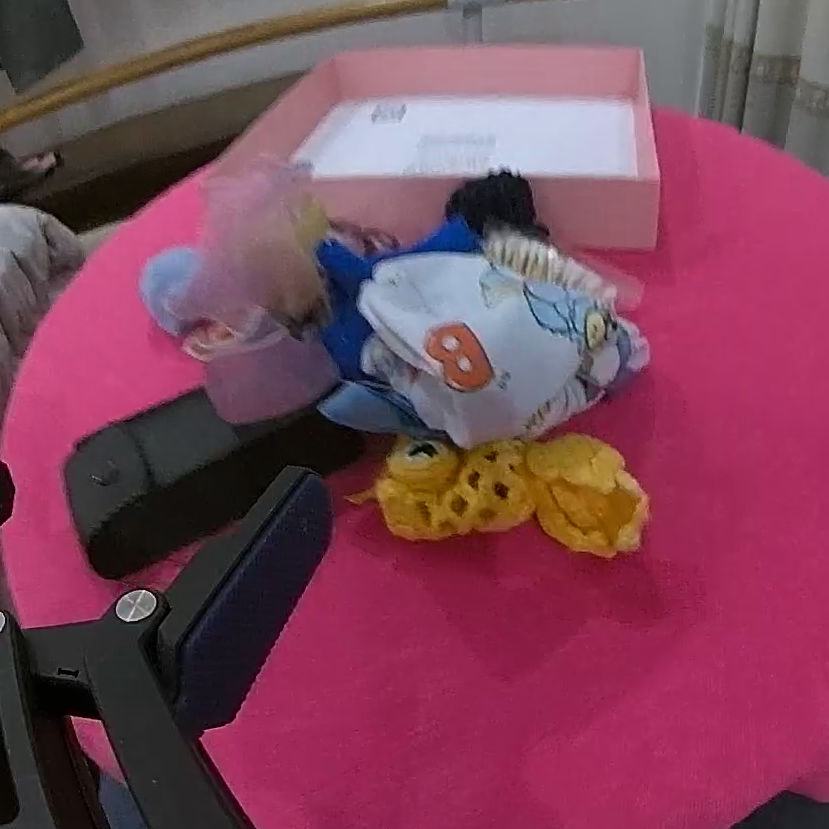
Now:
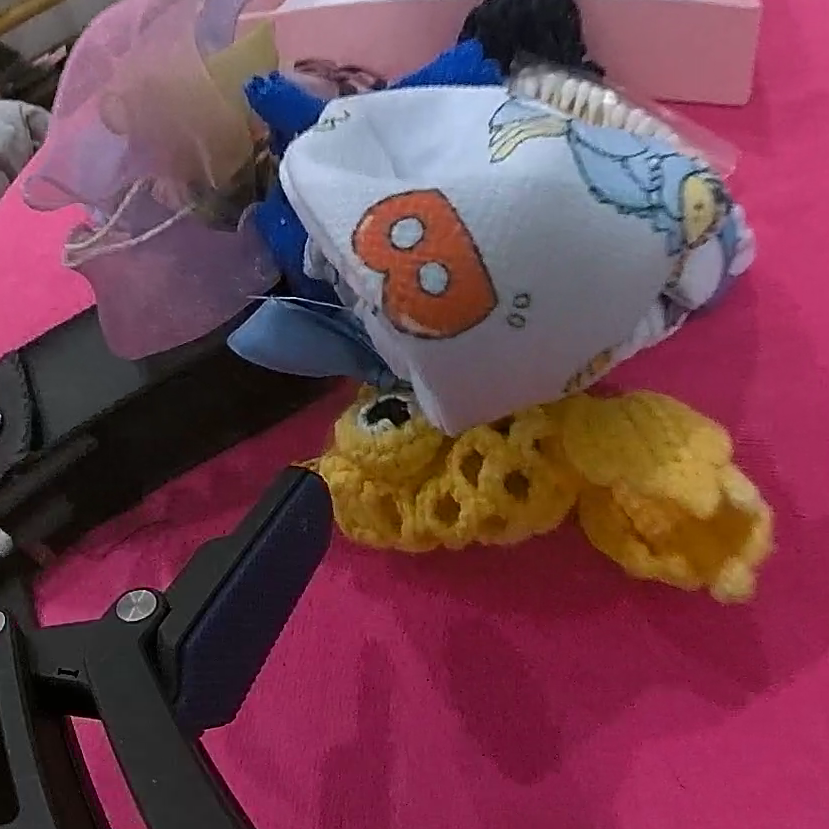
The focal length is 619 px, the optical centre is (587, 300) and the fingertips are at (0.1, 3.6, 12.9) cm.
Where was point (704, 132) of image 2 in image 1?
[619, 273]
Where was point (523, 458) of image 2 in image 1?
[503, 475]
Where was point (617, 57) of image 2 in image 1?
[558, 220]
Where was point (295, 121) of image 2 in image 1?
[350, 273]
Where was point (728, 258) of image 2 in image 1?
[624, 358]
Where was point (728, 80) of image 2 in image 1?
[640, 232]
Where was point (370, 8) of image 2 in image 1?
[376, 181]
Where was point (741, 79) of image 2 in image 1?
[649, 232]
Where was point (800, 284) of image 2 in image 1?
[687, 374]
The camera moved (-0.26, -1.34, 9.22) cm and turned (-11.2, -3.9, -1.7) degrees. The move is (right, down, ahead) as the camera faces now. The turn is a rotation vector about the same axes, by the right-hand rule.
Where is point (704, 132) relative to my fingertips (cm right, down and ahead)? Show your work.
Same point in image 1: (619, 273)
Lens distortion: too large to triangulate
Depth by eye ≈ 21.3 cm
Right of the camera ≈ 4.2 cm
Down from the camera ≈ -6.0 cm
From the fingertips = (right, down, depth) - fingertips = (4.2, -6.0, 21.3) - (0.1, 3.6, 12.9) = (4.1, -9.6, 8.4) cm
Is that point where the fingertips would close? no
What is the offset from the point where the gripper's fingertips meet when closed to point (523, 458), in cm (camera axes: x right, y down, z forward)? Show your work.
Same point in image 1: (503, 475)
Lens distortion: small
Corrected for the turn = (503, 475) rotated by (11.2, 3.9, 1.7) degrees = (545, 347)
Disparity in y = 347 - 458 = -111 px
Pixels from centre = 347 - 300 = 47 px
Depth = (focal length * move down - pixels from centre * move ahead) / disparity = (619 * (-1.34) - 47 * 9.22) / (-111) = (-829.46 - 433.34) / (-111) = -1262.8 / (-111) = 11.4 cm
Right of the camera = (x - centre x) * depth / focal length = (523 - 587) * 11.4 / 619 = -1.2 cm
Down from the camera = (y - centre y) * depth / focal length = (458 - 300) * 11.4 / 619 = 2.9 cm
From the fingertips = (right, down, depth) - fingertips = (-1.2, 2.9, 11.4) - (0.1, 3.6, 12.9) = (-1.3, -0.7, -1.5) cm
Is that point where the fingertips would close? maybe
